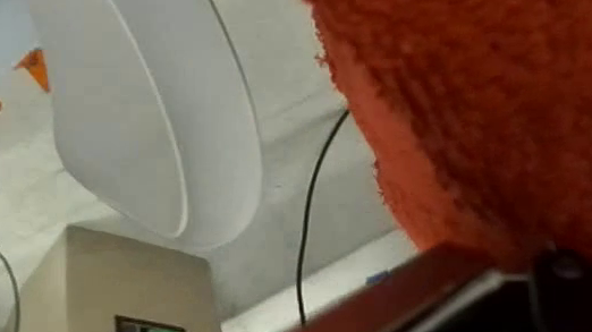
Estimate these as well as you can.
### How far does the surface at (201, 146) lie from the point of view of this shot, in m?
0.420 meters or so.

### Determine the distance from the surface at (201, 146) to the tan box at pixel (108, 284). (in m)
Looks like 1.075 meters.

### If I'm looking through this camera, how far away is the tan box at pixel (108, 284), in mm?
Looks like 1445 millimeters.

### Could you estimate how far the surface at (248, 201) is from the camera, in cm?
Its depth is about 43.6 centimeters.

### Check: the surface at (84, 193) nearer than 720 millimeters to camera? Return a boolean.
False

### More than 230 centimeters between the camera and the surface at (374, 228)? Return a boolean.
False

